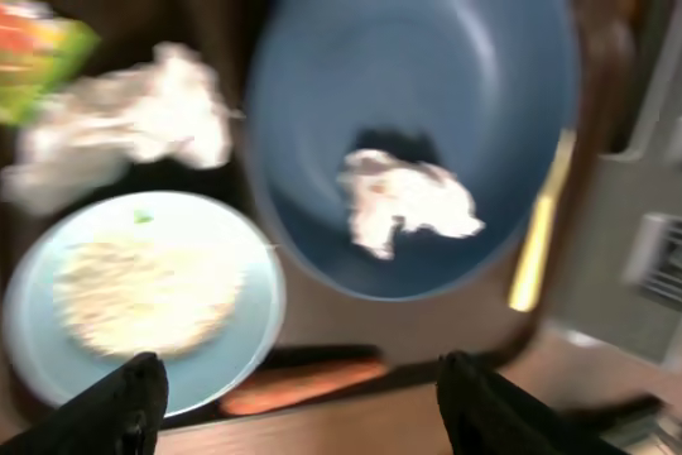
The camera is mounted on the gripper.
**If the crumpled tissue were slid left in the camera's view with the gripper held still, would the two get closer?**
no

**If you listed the objects in the order a Hebrew reader scans a line, which comes first, the green-and-orange wrapper or the crumpled tissue?**
the crumpled tissue

**From the camera's view, is it untrue that the green-and-orange wrapper is not to the right of the carrot?**
no

**Viewing this photo on a small screen that starts at the top and scrolls down, which of the green-and-orange wrapper or the carrot comes into view last?**
the carrot

**After mirroring the image top-to-bottom, which would appear higher, the crumpled tissue or the green-and-orange wrapper?**
the crumpled tissue

**If a sensor reports each object's distance from the lens in meters, which reading would be lower, the green-and-orange wrapper or the carrot?**
the green-and-orange wrapper

